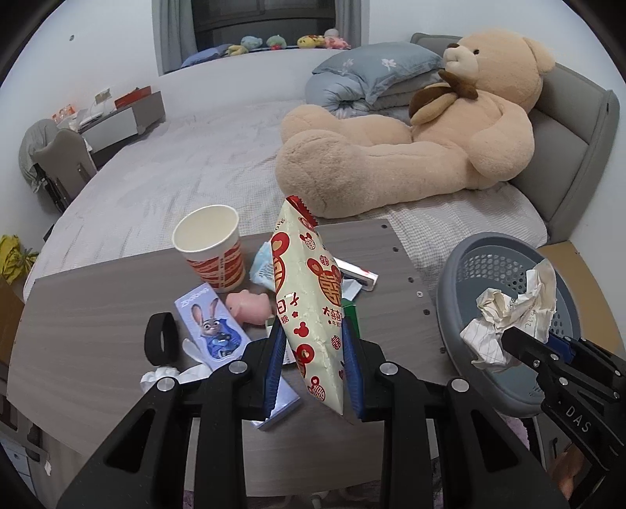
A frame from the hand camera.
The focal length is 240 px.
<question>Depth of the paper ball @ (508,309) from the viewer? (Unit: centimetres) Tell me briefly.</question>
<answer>Seen from the camera, the paper ball @ (508,309) lies at a depth of 12.9cm.</answer>
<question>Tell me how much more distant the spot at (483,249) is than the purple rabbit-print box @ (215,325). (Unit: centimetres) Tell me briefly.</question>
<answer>The extra depth of the spot at (483,249) over the purple rabbit-print box @ (215,325) is 9.4cm.</answer>
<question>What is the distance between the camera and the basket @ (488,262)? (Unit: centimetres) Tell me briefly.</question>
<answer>From where the picture was taken, the basket @ (488,262) is about 31.4cm away.</answer>
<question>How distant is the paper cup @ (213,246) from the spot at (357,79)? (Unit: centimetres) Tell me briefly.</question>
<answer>The real-world distance between the spot at (357,79) and the paper cup @ (213,246) is approximately 103.5cm.</answer>
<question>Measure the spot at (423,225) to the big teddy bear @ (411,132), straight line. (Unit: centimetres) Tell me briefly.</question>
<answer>Measured point to point, the spot at (423,225) and the big teddy bear @ (411,132) are 43.5cm apart.</answer>
